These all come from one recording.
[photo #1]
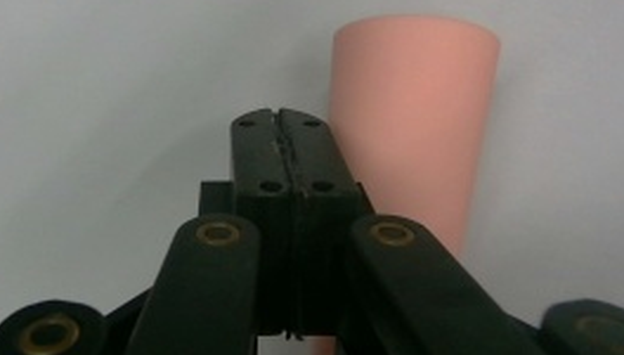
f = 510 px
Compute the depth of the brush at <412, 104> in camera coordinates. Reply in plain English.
By my estimate, the brush at <412, 104> is 0.09 meters from the camera.
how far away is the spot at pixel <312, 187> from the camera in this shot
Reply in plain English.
The spot at pixel <312, 187> lies at roughly 0.08 meters from the camera.
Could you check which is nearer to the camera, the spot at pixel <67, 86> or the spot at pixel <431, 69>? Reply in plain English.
The spot at pixel <67, 86> and the spot at pixel <431, 69> differ in depth, and the closer of them is the spot at pixel <431, 69>.
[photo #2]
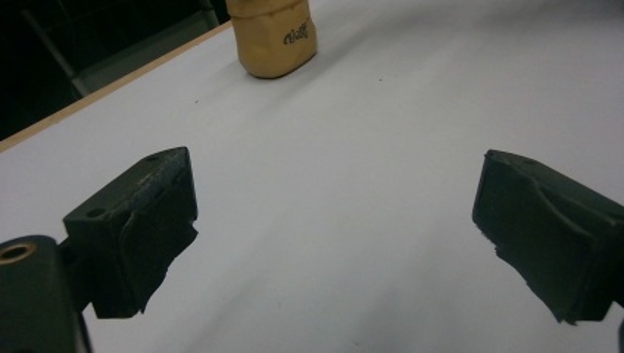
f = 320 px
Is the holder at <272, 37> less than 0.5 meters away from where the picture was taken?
Yep
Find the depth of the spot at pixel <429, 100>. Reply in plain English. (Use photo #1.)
The depth of the spot at pixel <429, 100> is 0.09 meters.
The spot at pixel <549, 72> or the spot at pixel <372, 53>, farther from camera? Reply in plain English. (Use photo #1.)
Seen from the camera, of the spot at pixel <549, 72> and the spot at pixel <372, 53> the further one is the spot at pixel <549, 72>.
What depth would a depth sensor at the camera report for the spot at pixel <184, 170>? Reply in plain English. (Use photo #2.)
The estimated depth of the spot at pixel <184, 170> from the camera is 0.09 meters.
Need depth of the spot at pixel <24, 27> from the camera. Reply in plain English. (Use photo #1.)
By my estimate, the spot at pixel <24, 27> is 0.13 meters from the camera.
